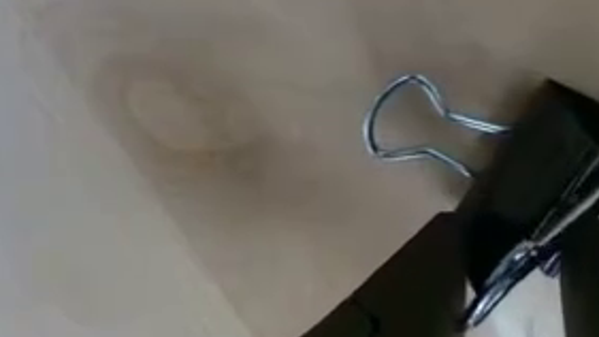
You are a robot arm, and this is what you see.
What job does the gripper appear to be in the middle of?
It appears to be gripping or handling a black binder clip.
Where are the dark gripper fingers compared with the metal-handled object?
Next to it, at the lower right
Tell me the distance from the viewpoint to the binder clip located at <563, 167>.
Close to 3.8 in.
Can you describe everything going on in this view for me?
A black binder clip with shiny silver wire handles is at the right side, beside dark gripper fingers reaching in from the bottom. The background is a plain, pale beige and whitish surface with soft shadows and a faint oval mark at the upper left. The picture is a bit blurry and nothing else stands out.
